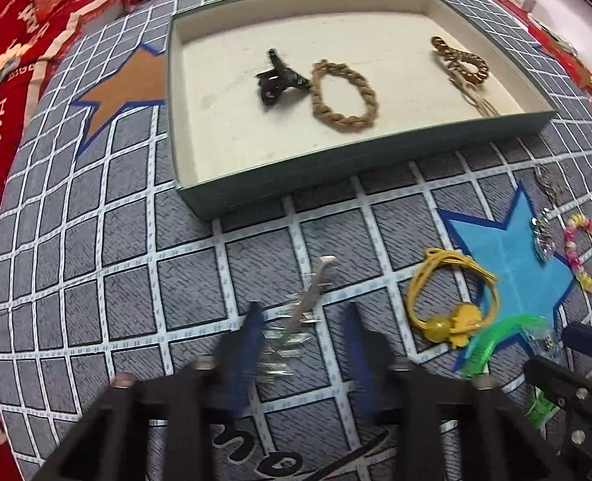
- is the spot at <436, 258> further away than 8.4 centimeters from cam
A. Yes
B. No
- A.
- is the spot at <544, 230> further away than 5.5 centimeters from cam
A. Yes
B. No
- A.
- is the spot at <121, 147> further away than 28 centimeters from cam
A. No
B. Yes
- A.
